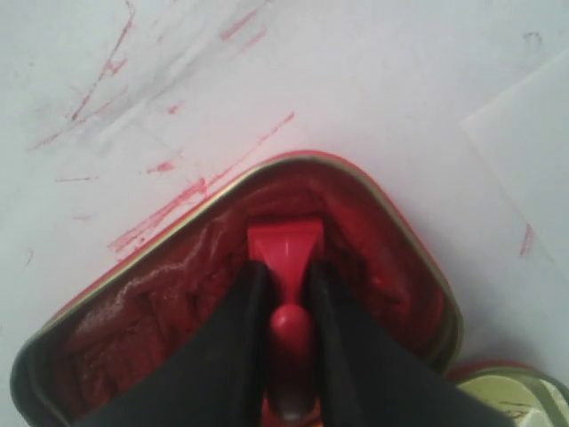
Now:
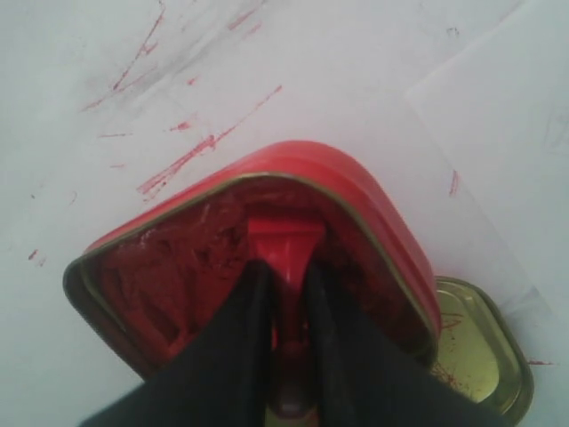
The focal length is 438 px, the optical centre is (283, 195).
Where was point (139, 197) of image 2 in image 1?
[111, 257]
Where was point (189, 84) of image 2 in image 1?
[171, 112]
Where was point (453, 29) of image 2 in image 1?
[533, 34]
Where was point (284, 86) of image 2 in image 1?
[296, 114]
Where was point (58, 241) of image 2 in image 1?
[14, 309]
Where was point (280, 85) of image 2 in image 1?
[292, 113]
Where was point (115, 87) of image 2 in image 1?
[73, 117]
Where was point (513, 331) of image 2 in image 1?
out of view
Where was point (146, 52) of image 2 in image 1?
[112, 70]
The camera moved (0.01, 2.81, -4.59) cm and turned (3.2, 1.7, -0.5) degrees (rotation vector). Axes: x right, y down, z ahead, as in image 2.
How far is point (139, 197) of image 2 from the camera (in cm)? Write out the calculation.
Same point in image 1: (111, 257)
Lens distortion: small
With the camera's turn undone = (111, 257) rotated by (-3.2, -1.7, 0.5) degrees = (93, 282)
Shift in y = 282 - 197 = 85 px
Pixels from centre = 282 - 195 = 87 px
Depth = (focal length * move down - pixels from centre * move ahead) / shift = (438 * 2.81 - 87 * (-4.59)) / 85 = (1230.78 - (-399.33)) / 85 = 1630.11 / 85 = 19.2 cm
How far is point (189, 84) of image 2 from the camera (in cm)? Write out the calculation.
Same point in image 1: (171, 112)
Lens distortion: small
With the camera's turn undone = (171, 112) rotated by (-3.2, -1.7, 0.5) degrees = (159, 136)
Shift in y = 136 - 84 = 52 px
Pixels from centre = 136 - 195 = -59 px
Depth = (focal length * move down - pixels from centre * move ahead) / shift = (438 * 2.81 - (-59) * (-4.59)) / 52 = (1230.78 - 270.81) / 52 = 959.97 / 52 = 18.5 cm
